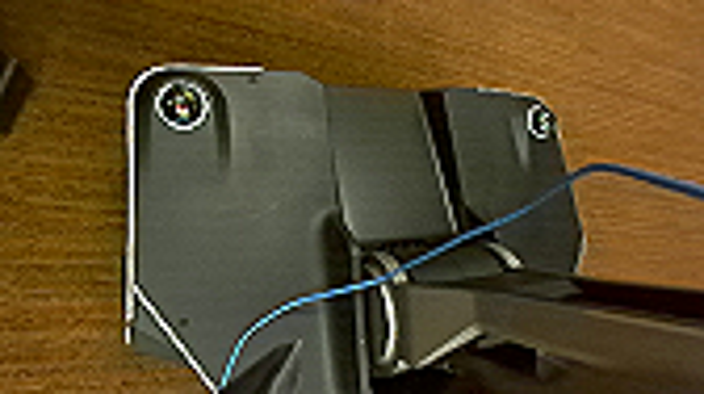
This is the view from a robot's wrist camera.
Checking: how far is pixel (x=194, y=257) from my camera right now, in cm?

40.2 centimetres

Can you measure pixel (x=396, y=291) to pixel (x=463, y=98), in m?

0.356 metres

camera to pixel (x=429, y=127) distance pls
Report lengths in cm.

60.2 centimetres

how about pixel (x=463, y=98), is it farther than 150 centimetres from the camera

no

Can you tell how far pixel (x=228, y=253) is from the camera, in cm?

41.2 centimetres

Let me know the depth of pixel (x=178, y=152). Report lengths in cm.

41.8 centimetres

